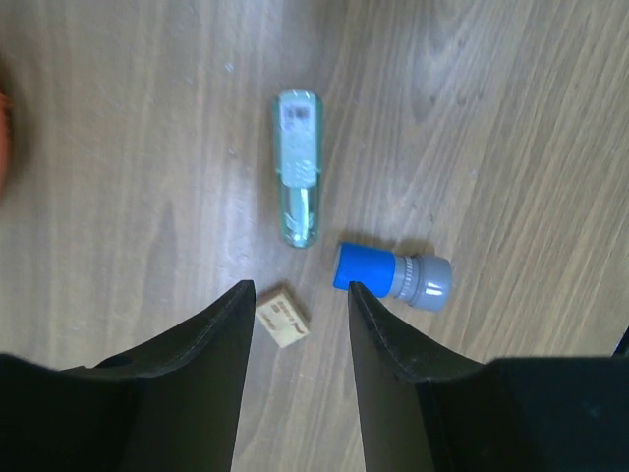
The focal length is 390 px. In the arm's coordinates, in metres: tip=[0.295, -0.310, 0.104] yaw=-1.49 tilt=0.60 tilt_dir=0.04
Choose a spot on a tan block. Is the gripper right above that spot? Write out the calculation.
Tan block: pixel (281, 316)
Where the gripper would land: (302, 238)
Gap right in the picture: about -0.013 m
Gap up in the picture: about -0.048 m
Picture right, in the arm's axes = (cos(yaw), sin(yaw)) = (cos(-1.49), sin(-1.49)) = (0.081, -0.997)
Picture up, in the arm's axes = (-sin(yaw), cos(yaw)) = (0.997, 0.081)
Move = gap right * picture right + gap up * picture up = -0.013 * (0.081, -0.997) + (-0.048) * (0.997, 0.081) = (-0.049, 0.009) m
New position = tip + move = (0.295, -0.310) + (-0.049, 0.009) = (0.246, -0.301) m
Length of the move = sqrt((-0.049)^2 + 0.009^2) = 0.050 m
Lined up (within 0.02 m)? 0.050 >= 0.02, so no
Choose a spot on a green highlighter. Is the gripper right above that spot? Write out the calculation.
Green highlighter: pixel (298, 167)
Where the gripper would land: (302, 238)
Gap right in the picture: about -0.002 m
Gap up in the picture: about 0.041 m
Picture right, in the arm's axes = (cos(yaw), sin(yaw)) = (cos(-1.49), sin(-1.49)) = (0.081, -0.997)
Picture up, in the arm's axes = (-sin(yaw), cos(yaw)) = (0.997, 0.081)
Move = gap right * picture right + gap up * picture up = -0.002 * (0.081, -0.997) + 0.041 * (0.997, 0.081) = (0.041, 0.005) m
New position = tip + move = (0.295, -0.310) + (0.041, 0.005) = (0.336, -0.305) m
Length of the move = sqrt(0.041^2 + 0.005^2) = 0.041 m
Lined up (within 0.02 m)? 0.041 >= 0.02, so no
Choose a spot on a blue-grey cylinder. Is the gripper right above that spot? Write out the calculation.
Blue-grey cylinder: pixel (393, 276)
Where the gripper would land: (302, 238)
Gap right in the picture: about 0.051 m
Gap up in the picture: about -0.018 m
Picture right, in the arm's axes = (cos(yaw), sin(yaw)) = (cos(-1.49), sin(-1.49)) = (0.081, -0.997)
Picture up, in the arm's axes = (-sin(yaw), cos(yaw)) = (0.997, 0.081)
Move = gap right * picture right + gap up * picture up = 0.051 * (0.081, -0.997) + (-0.018) * (0.997, 0.081) = (-0.014, -0.052) m
New position = tip + move = (0.295, -0.310) + (-0.014, -0.052) = (0.281, -0.362) m
Length of the move = sqrt((-0.014)^2 + (-0.052)^2) = 0.054 m
Lined up (within 0.02 m)? 0.054 >= 0.02, so no
